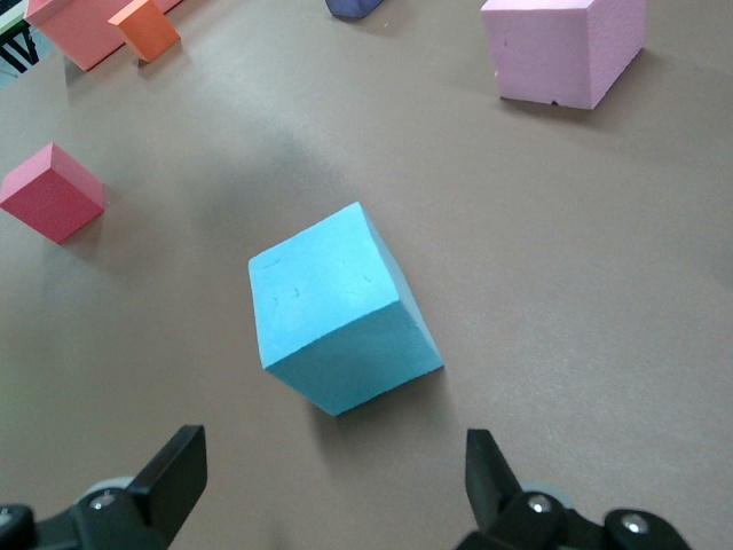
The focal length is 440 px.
Work out whether point (x=507, y=252) or point (x=12, y=206) is the more distant one.
=> Point (x=12, y=206).
Tell me by how much point (x=394, y=37) is farther from the camera than point (x=485, y=439). [millimeters]
=> Approx. 272 mm.
What's the distance from my viewpoint to point (x=466, y=328) in millimeters?
=> Approx. 214 mm.
How far does the camera sit from point (x=661, y=410) in millimeters?
=> Approx. 163 mm.
Say the depth of point (x=85, y=214). [millimeters]
=> Approx. 441 mm.
If you stretched a string from point (x=12, y=206) straight to point (x=485, y=439), how long would it be in millimeters?
=> Approx. 476 mm.
